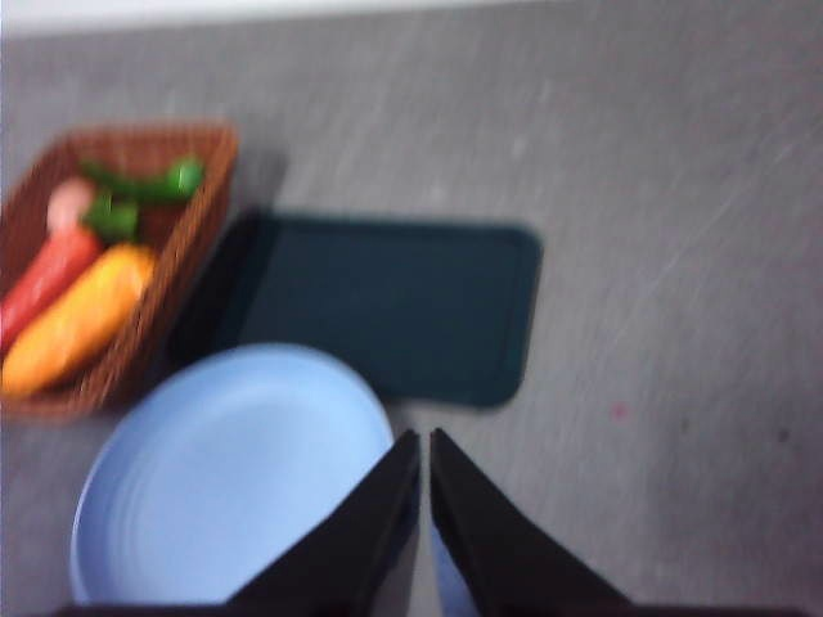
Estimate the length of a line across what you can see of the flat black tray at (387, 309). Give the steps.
Real size: about 26.4 cm
Edge pixels: (197, 290), (531, 319)
Size in the image = sqrt((531 - 197)^2 + (319 - 290)^2) = 335 px
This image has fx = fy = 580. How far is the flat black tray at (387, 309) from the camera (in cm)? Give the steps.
Distance = focal length * real size / size in the image = 580 * 26.4 / 335 = 45.7 cm
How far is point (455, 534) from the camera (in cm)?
8.3
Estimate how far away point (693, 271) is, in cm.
41.2
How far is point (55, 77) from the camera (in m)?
0.732
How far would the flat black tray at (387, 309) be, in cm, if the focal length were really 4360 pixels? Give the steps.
Distance = focal length * real size / size in the image = 4360 * 26.4 / 335 = 343.6 cm
